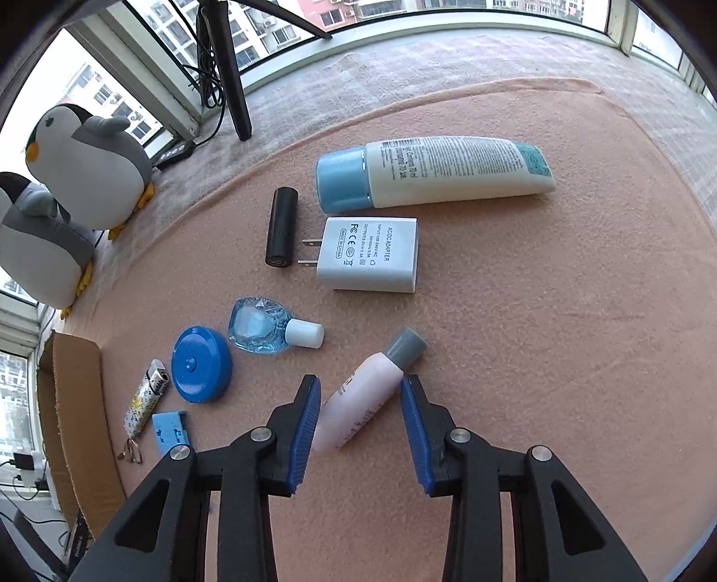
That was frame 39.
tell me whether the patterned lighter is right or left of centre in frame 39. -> left
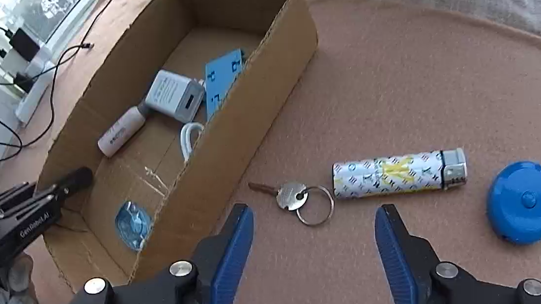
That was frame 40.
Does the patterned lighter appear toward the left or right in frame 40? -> right
